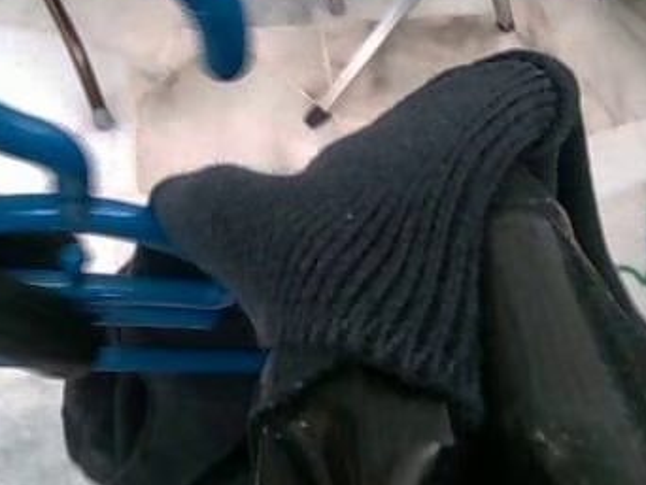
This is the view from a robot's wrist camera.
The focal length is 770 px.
Check which of the surface at 340,183 and the surface at 327,117 is farther from the camera.
Answer: surface at 327,117
So which is further, the surface at 420,157 or the surface at 25,342?
Answer: surface at 25,342
Depth to the surface at 303,183, please. Give it in cm. A rough figure will do. Digits only.
Answer: 8
Can you tell how far the surface at 501,36 is from the camera? Give it in cm. A rough figure will do. Digits only.
Answer: 129
At what distance from the camera does the surface at 365,144 appear? Give it in cm. A rough figure will do. Digits only.
Answer: 8
